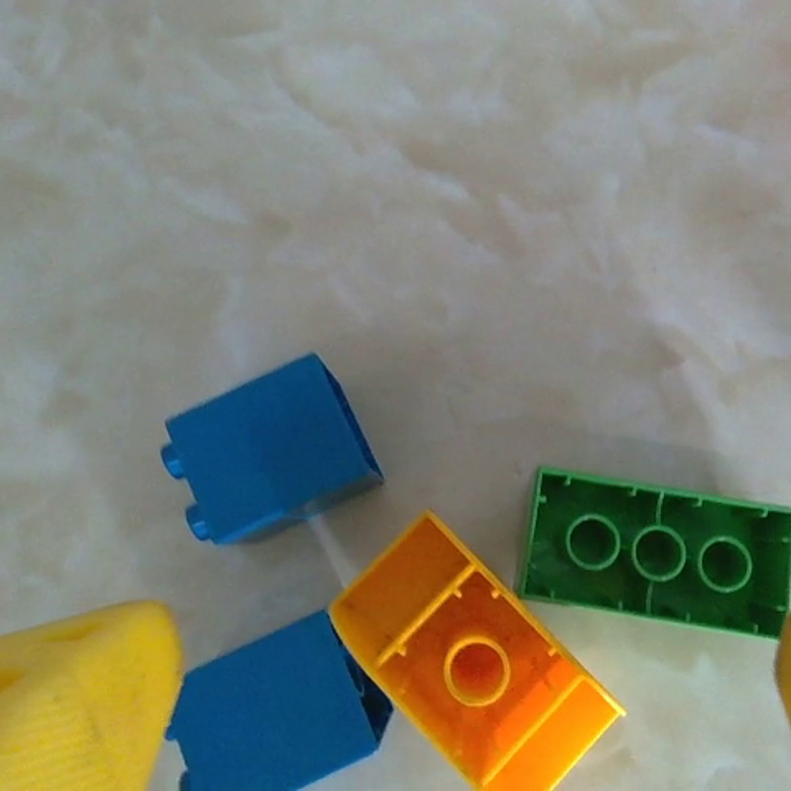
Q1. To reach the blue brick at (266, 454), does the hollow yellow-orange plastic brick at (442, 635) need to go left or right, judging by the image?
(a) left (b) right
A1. (a)

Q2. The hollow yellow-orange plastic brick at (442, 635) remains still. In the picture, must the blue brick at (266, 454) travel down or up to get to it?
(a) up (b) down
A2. (b)

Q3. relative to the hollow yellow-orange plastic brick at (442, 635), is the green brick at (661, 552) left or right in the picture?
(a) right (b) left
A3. (a)

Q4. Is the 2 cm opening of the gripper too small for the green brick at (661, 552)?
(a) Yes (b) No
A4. (a)

